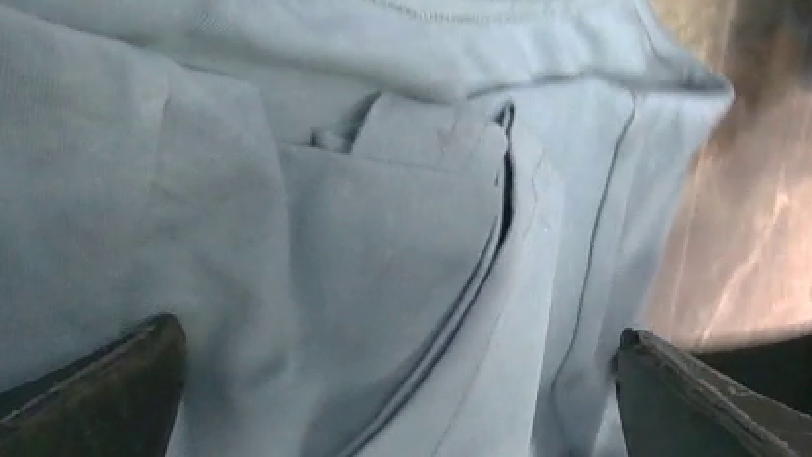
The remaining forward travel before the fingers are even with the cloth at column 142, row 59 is 30mm.
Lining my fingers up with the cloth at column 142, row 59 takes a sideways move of 44mm left.
